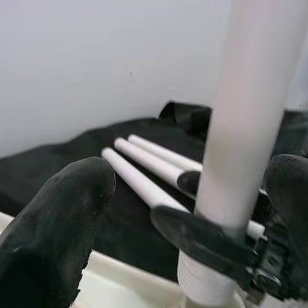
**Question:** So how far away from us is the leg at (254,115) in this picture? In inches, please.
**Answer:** 5.3

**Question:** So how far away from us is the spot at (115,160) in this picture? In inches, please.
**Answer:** 17.9

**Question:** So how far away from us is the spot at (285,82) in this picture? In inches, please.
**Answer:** 4.9

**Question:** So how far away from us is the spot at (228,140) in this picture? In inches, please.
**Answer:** 5.8

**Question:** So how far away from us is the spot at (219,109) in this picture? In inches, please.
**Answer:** 5.8

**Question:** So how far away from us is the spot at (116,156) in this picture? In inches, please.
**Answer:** 18.5

